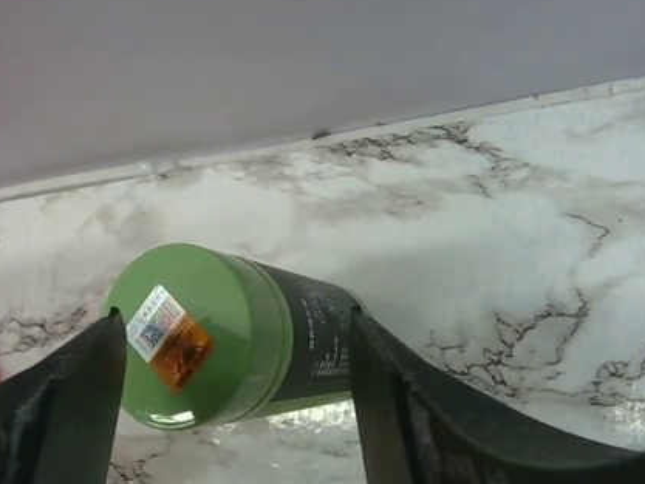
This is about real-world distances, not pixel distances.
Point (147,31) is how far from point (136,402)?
11.3 centimeters.
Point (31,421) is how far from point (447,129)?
20.2 centimeters.
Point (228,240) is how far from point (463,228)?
10.5 centimeters.
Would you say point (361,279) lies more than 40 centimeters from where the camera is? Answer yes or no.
No.
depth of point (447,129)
24.9 centimeters.
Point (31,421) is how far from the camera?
8.3 centimeters.
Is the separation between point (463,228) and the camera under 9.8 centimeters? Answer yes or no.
No.
